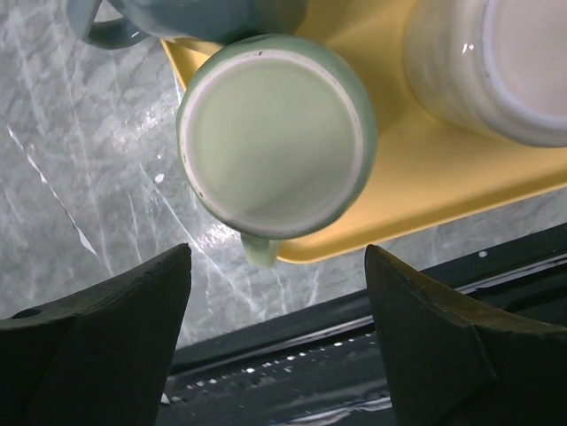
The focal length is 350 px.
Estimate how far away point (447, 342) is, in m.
0.070
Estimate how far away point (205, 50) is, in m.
0.163
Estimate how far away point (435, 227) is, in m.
0.229
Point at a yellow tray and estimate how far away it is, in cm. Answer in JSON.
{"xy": [438, 173], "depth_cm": 21.4}
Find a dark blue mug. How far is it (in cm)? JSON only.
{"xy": [215, 21], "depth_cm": 11.9}
